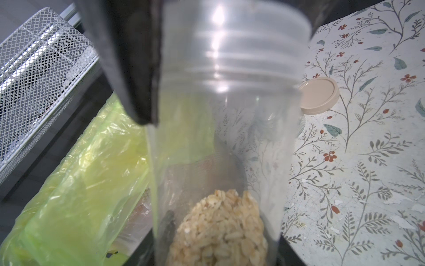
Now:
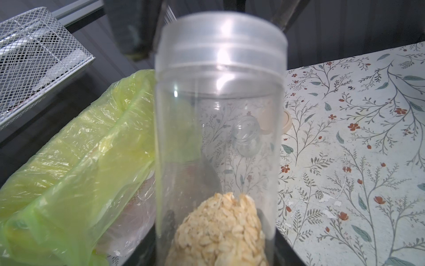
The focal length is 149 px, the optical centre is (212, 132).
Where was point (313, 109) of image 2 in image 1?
[374, 71]
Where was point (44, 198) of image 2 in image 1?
[34, 222]
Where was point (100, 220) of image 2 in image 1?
[102, 235]
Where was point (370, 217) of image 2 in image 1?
out of view
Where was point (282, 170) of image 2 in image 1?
[325, 158]
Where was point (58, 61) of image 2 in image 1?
[73, 64]
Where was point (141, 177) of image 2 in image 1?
[141, 187]
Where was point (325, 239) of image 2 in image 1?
[395, 257]
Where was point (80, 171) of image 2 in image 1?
[63, 191]
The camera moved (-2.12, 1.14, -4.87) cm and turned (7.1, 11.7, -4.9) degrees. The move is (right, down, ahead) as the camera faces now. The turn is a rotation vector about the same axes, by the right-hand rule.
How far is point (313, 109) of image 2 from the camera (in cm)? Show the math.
In image 1: (374, 71)
Lens distortion: small
Without the rotation = (374, 71) rotated by (-7.1, -11.7, 4.9) degrees = (318, 110)
Disparity in x = 318 − 313 = 5 px, too small to triangulate
Depth by eye ≈ 39.1 cm
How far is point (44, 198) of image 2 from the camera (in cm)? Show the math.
In image 1: (34, 222)
Lens distortion: small, but non-square pixels can throw off triangulation
Depth by eye ≈ 12.5 cm
